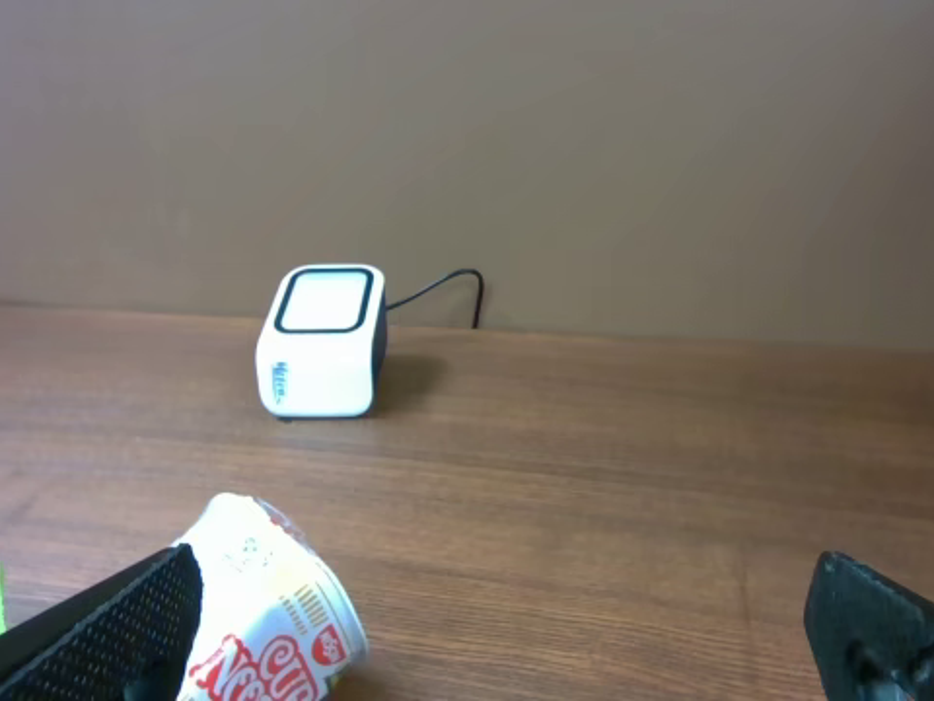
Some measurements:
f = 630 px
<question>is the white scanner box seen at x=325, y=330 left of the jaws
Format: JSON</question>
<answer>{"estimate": true}</answer>
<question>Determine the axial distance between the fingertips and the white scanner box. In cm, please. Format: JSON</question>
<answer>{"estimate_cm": 37.8}</answer>
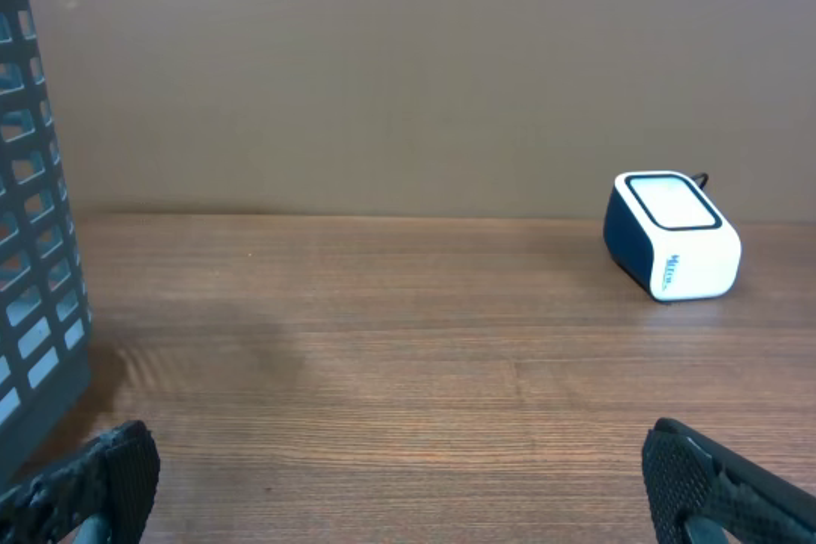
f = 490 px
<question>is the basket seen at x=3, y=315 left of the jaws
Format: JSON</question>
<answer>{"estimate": true}</answer>
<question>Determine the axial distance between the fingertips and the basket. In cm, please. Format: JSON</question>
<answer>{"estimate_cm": 14.7}</answer>
